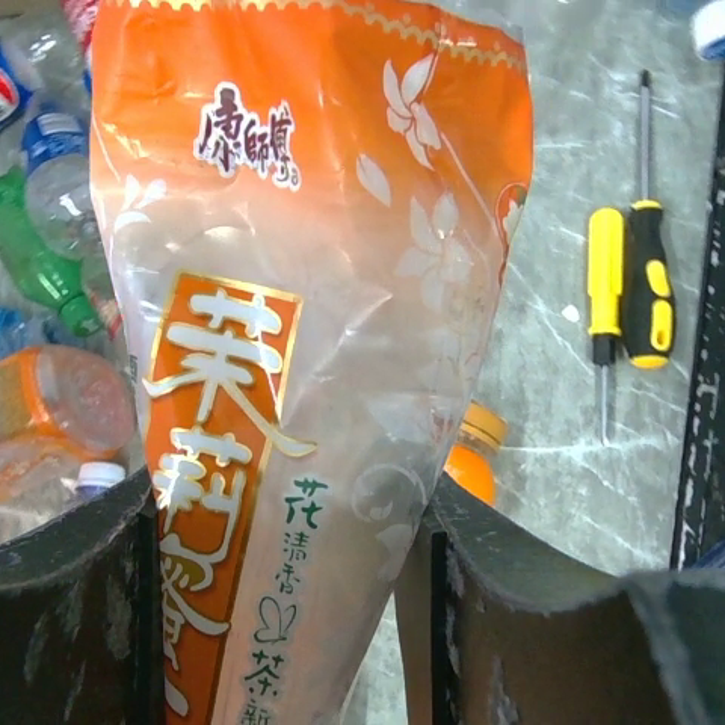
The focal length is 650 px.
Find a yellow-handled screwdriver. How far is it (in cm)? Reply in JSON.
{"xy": [606, 234], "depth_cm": 40.4}
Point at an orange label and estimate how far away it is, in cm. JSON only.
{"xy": [227, 331], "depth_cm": 9.3}
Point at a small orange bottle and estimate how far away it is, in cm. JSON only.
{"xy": [481, 437], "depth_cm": 38.1}
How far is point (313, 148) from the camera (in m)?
0.089
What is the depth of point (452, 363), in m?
0.097
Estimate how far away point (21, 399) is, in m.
0.406
